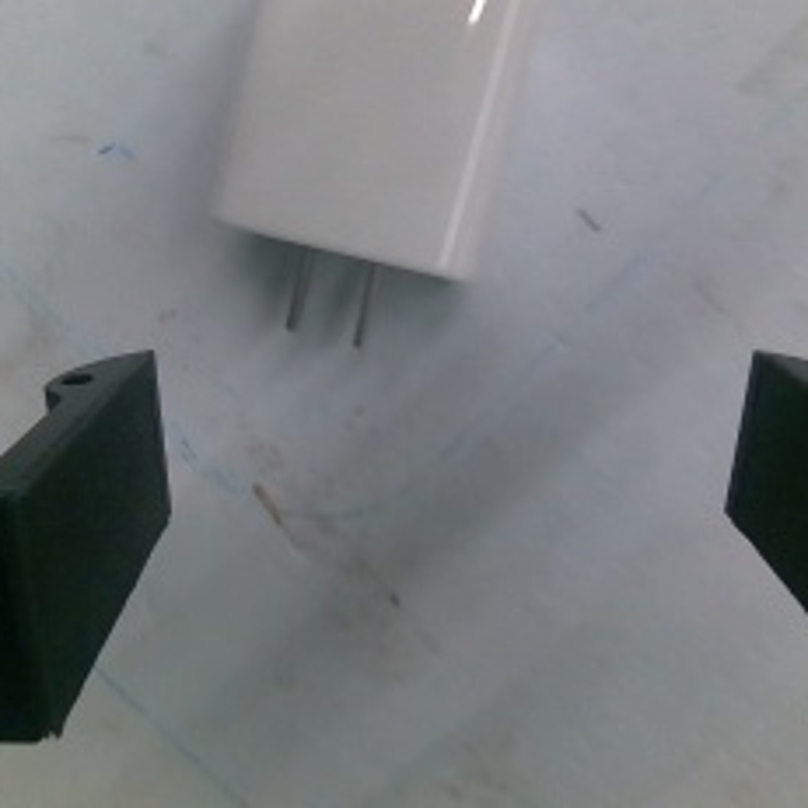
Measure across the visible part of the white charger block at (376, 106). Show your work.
Real size ≈ 4.4 cm
Edge pixels: (245, 79), (502, 132)
Size in the image = √((502 − 245)² + (132 − 79)²) = 262 px
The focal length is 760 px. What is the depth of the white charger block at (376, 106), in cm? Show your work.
Distance = focal length × real size / size in the image = 760 × 4.4 / 262 = 12.8 cm
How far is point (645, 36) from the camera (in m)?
0.141
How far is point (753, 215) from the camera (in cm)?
14.3
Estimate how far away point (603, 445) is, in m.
0.151
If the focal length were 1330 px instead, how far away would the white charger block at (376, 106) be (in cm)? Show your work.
Distance = focal length × real size / size in the image = 1330 × 4.4 / 262 = 22.3 cm
